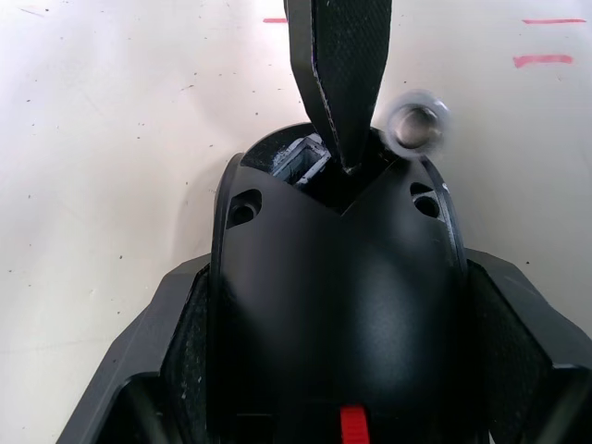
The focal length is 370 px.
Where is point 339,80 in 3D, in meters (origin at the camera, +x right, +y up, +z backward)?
(0.009, 0.030, -0.077)

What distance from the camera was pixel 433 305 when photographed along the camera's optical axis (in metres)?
0.073

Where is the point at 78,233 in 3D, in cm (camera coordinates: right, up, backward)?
(-6.9, -0.4, -11.4)

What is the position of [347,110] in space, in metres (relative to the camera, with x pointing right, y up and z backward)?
(0.012, 0.025, -0.083)

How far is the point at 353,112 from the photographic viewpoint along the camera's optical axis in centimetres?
8.4

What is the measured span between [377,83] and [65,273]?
0.342 ft

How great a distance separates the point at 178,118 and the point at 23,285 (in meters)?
0.073

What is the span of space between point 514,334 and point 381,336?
23 mm

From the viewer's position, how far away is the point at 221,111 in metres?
0.133

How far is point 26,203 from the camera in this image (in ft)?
0.389

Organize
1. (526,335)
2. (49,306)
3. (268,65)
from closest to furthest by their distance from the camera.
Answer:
(526,335) → (49,306) → (268,65)

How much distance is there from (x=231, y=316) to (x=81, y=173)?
0.086m

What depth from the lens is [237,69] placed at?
0.458ft

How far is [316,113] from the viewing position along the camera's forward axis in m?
0.083

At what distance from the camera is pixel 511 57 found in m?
0.138

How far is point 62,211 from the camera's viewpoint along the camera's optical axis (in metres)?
0.117

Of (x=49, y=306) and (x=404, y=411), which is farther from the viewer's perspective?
(x=49, y=306)

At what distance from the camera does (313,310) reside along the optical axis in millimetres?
72

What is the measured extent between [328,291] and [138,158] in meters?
0.088

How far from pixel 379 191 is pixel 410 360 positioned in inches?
1.41

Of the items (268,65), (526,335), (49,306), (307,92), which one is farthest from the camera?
(268,65)

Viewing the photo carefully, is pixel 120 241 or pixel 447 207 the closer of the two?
pixel 447 207
